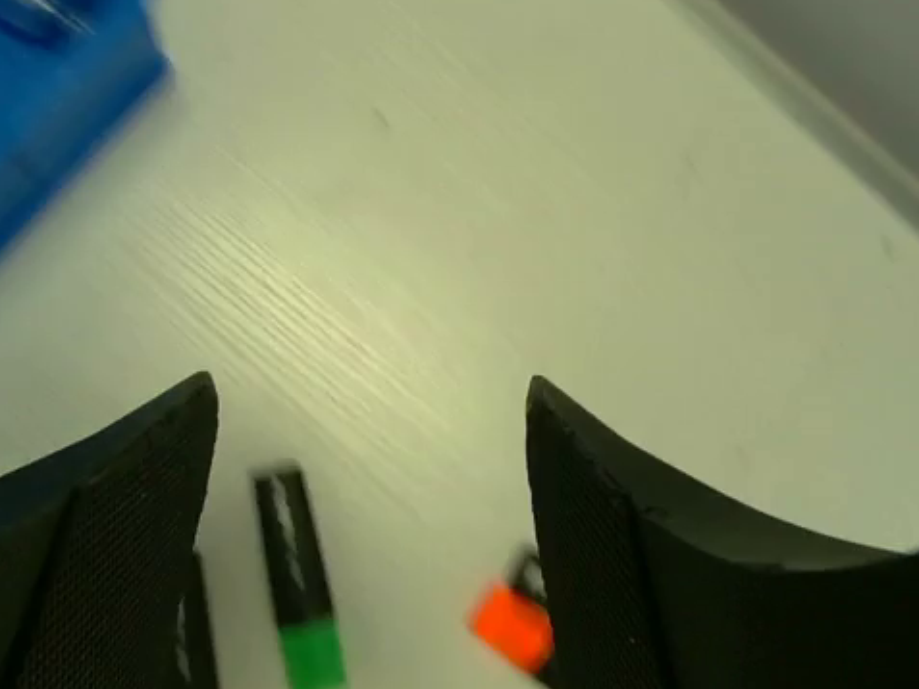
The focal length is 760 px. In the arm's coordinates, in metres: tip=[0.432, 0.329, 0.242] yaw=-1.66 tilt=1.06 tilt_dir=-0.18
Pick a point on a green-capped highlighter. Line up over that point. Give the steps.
Green-capped highlighter: pixel (297, 576)
Going straight down, the gripper lands at: (315, 415)
Gap right in the picture ≈ -0.006 m
Gap up in the picture ≈ -0.074 m
Picture right, in the arm's axes = (cos(yaw), sin(yaw)) = (cos(-1.66), sin(-1.66)) = (-0.089, -0.996)
Picture up, in the arm's axes = (-sin(yaw), cos(yaw)) = (0.996, -0.089)
Move = gap right * picture right + gap up * picture up = -0.006 * (-0.089, -0.996) + (-0.074) * (0.996, -0.089) = (-0.073, 0.013) m
Goal = tip + move = (0.432, 0.329) + (-0.073, 0.013) = (0.359, 0.342) m
Length of the move = sqrt((-0.073)^2 + 0.013^2) = 0.074 m
Lined up before moving (within 0.02 m)? 0.074 >= 0.02, so no
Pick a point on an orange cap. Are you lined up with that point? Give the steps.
Orange cap: pixel (513, 624)
Going straight down, the gripper lands at: (315, 415)
Gap right in the picture ≈ 0.096 m
Gap up in the picture ≈ -0.099 m
Picture right, in the arm's axes = (cos(yaw), sin(yaw)) = (cos(-1.66), sin(-1.66)) = (-0.089, -0.996)
Picture up, in the arm's axes = (-sin(yaw), cos(yaw)) = (0.996, -0.089)
Move = gap right * picture right + gap up * picture up = 0.096 * (-0.089, -0.996) + (-0.099) * (0.996, -0.089) = (-0.107, -0.087) m
Goal = tip + move = (0.432, 0.329) + (-0.107, -0.087) = (0.325, 0.242) m
Length of the move = sqrt((-0.107)^2 + (-0.087)^2) = 0.138 m
Lined up (within 0.02 m)? 0.138 >= 0.02, so no
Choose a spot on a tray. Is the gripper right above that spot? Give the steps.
Tray: pixel (74, 85)
Going straight down, the gripper lands at: (315, 415)
Gap right in the picture ≈ -0.099 m
Gap up in the picture ≈ 0.123 m
Picture right, in the arm's axes = (cos(yaw), sin(yaw)) = (cos(-1.66), sin(-1.66)) = (-0.089, -0.996)
Picture up, in the arm's axes = (-sin(yaw), cos(yaw)) = (0.996, -0.089)
Move = gap right * picture right + gap up * picture up = -0.099 * (-0.089, -0.996) + 0.123 * (0.996, -0.089) = (0.131, 0.088) m
Goal = tip + move = (0.432, 0.329) + (0.131, 0.088) = (0.563, 0.417) m
Length of the move = sqrt(0.131^2 + 0.088^2) = 0.158 m
Lined up (within 0.02 m)? 0.158 >= 0.02, so no
